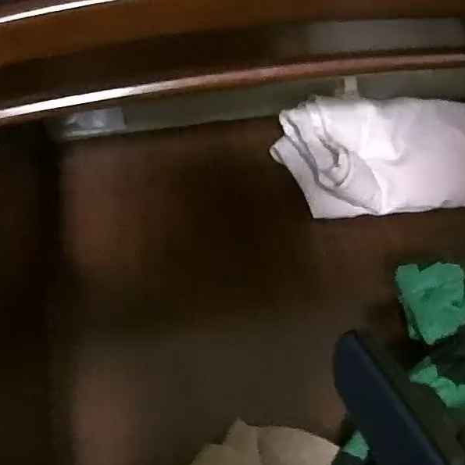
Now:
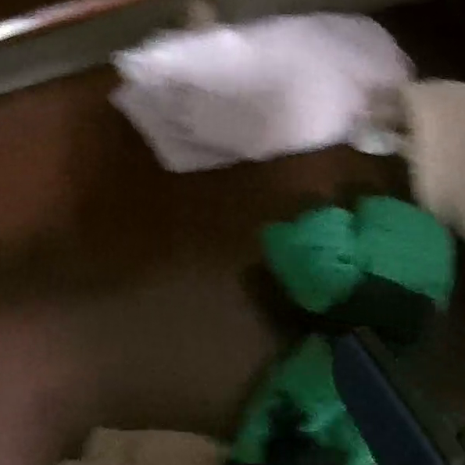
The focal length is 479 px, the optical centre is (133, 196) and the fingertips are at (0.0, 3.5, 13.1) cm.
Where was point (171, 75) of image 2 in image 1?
[322, 135]
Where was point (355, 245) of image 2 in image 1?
[464, 293]
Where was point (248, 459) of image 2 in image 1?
[354, 454]
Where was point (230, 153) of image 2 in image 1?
[367, 206]
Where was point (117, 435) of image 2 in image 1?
[252, 427]
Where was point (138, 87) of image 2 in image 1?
[296, 142]
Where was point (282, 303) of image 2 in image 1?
[404, 334]
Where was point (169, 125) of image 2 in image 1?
[317, 177]
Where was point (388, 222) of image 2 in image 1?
out of view
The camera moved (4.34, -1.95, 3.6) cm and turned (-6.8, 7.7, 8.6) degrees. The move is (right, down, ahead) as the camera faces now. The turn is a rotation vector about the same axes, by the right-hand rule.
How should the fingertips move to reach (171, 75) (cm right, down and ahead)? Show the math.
Same point in image 1: (322, 135)
Lens distortion: too large to triangulate
Estimated depth ≈ 20.2 cm
Right of the camera ≈ 1.6 cm
Down from the camera ≈ -5.3 cm
From the fingertips = (right, down, depth) − fingertips = (1.6, -5.3, 20.2) − (0.0, 3.5, 13.1) = (1.6, -8.8, 7.1) cm
Between the fingers? no
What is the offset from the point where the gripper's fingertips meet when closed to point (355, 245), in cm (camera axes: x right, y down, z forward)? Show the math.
Same point in image 1: (464, 293)
Lens distortion: too large to triangulate
Estimated depth ≈ 16.1 cm
Right of the camera ≈ 8.1 cm
Down from the camera ≈ 1.8 cm
From the fingertips = (right, down, depth) − fingertips = (8.1, 1.8, 16.1) − (0.0, 3.5, 13.1) = (8.1, -1.7, 3.0) cm
Between the fingers? no
